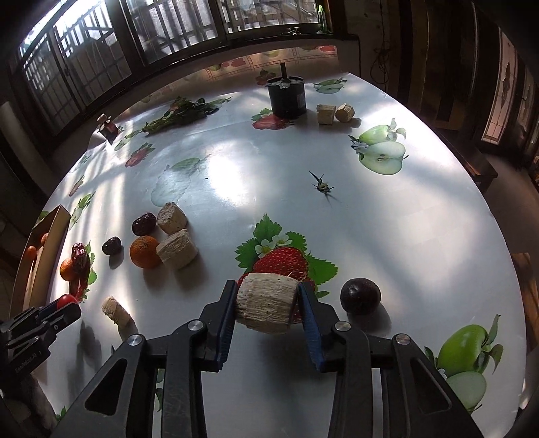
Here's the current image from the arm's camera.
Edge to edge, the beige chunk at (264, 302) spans 3.0 centimetres.
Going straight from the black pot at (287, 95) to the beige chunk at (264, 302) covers 29.0 centimetres.
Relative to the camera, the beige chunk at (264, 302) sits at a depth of 10.2 centimetres.
